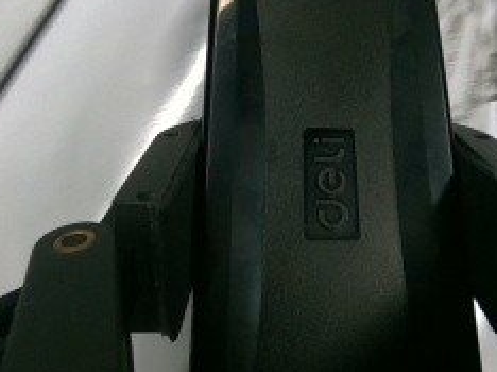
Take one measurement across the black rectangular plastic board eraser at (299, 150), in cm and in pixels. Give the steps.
True size ≈ 4.2 cm
Endpoints: (207, 150), (449, 150)
Apparent size = 449 − 207 = 242 px
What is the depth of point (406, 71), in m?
0.085
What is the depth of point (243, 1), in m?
0.088
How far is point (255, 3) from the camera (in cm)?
8.8
